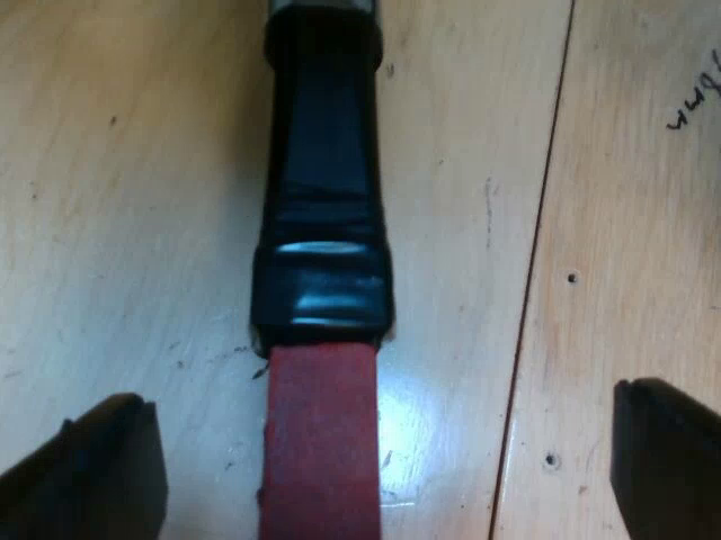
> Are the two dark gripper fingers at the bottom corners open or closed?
Open, spread wide apart
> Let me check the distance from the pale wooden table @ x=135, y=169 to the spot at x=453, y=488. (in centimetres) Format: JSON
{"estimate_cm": 17.1}
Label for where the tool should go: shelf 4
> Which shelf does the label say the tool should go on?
Shelf 4
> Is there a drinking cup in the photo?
No, there is no drinking cup in the photo.
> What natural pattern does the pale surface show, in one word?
Grain
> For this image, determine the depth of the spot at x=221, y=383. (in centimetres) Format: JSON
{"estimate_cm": 24.6}
